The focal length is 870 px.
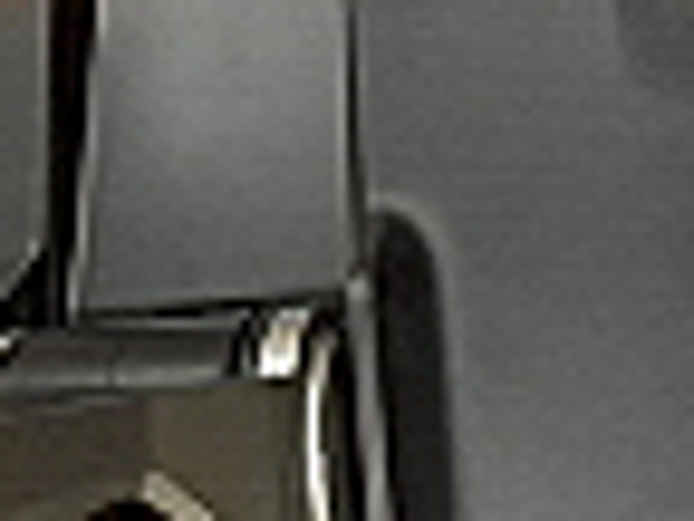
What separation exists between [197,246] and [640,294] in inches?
9.05

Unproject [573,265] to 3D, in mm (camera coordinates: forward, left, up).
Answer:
(416, -101, -2)

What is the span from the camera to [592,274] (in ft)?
1.360

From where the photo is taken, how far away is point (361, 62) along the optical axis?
1.478 ft

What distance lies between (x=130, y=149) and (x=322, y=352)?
0.754ft

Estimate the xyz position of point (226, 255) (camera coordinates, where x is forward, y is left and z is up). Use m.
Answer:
(0.483, 0.068, 0.003)

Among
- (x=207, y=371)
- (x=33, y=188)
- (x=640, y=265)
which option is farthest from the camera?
(x=33, y=188)

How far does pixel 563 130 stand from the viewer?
16.68 inches

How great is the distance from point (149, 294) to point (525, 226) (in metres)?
0.211

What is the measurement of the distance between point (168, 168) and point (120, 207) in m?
0.038

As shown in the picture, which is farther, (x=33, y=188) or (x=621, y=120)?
(x=33, y=188)

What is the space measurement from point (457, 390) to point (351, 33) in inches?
7.46

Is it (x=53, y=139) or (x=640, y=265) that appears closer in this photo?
(x=640, y=265)

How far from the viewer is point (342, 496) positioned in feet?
1.193

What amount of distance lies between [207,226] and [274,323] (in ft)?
0.487

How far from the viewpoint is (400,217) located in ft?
1.412

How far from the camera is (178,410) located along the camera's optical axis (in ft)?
0.901

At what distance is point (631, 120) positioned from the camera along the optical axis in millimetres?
418

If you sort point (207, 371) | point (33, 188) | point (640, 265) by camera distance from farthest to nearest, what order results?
1. point (33, 188)
2. point (640, 265)
3. point (207, 371)

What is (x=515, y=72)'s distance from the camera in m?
0.432

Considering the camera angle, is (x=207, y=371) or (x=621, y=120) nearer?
(x=207, y=371)

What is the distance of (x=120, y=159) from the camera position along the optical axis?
1.703 ft

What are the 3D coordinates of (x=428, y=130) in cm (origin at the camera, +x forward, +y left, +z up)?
(43.6, -3.9, 6.4)
